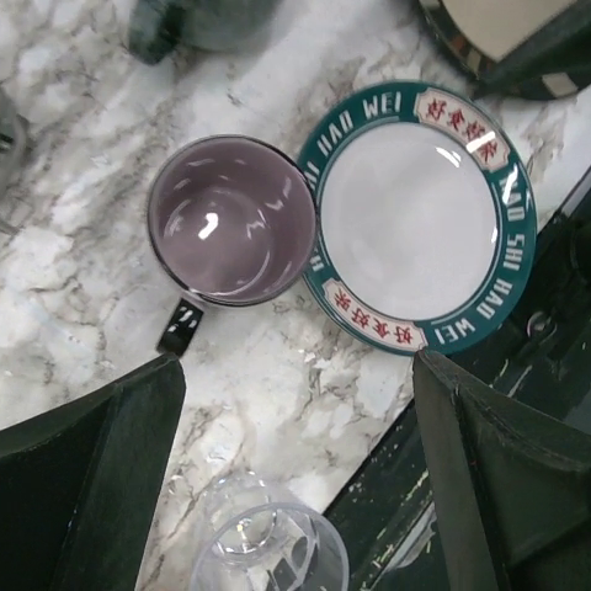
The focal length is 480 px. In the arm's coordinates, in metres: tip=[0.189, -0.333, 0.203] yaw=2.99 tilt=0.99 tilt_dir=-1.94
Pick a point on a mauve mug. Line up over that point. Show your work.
Mauve mug: at (230, 208)
Going straight down, the gripper lands at: (222, 350)
Offset right in the picture ≈ 0.004 m
Offset up in the picture ≈ 0.096 m
Picture right, in the arm's axes = (cos(yaw), sin(yaw)) = (cos(2.99), sin(2.99)) = (-0.989, 0.151)
Picture up, in the arm's axes = (-sin(yaw), cos(yaw)) = (-0.151, -0.989)
Move = offset right × picture right + offset up × picture up = 0.004 × (-0.989, 0.151) + 0.096 × (-0.151, -0.989) = (-0.018, -0.094) m
Goal = tip + move = (0.189, -0.333) + (-0.018, -0.094) = (0.171, -0.427) m
Distance to move = √((-0.018)² + (-0.094)²) = 0.096 m
Lined up to begin with (within 0.02 m)? 0.096 ≥ 0.02, so no
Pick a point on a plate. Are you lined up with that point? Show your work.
Plate: at (421, 261)
Going straight down, the gripper lands at: (222, 350)
Offset right in the picture ≈ 0.147 m
Offset up in the picture ≈ 0.065 m
Picture right, in the arm's axes = (cos(yaw), sin(yaw)) = (cos(2.99), sin(2.99)) = (-0.989, 0.151)
Picture up, in the arm's axes = (-sin(yaw), cos(yaw)) = (-0.151, -0.989)
Move = offset right × picture right + offset up × picture up = 0.147 × (-0.989, 0.151) + 0.065 × (-0.151, -0.989) = (-0.155, -0.042) m
Goal = tip + move = (0.189, -0.333) + (-0.155, -0.042) = (0.034, -0.375) m
Distance to move = √((-0.155)² + (-0.042)²) = 0.161 m
Lined up (within 0.02 m)? 0.161 ≥ 0.02, so no
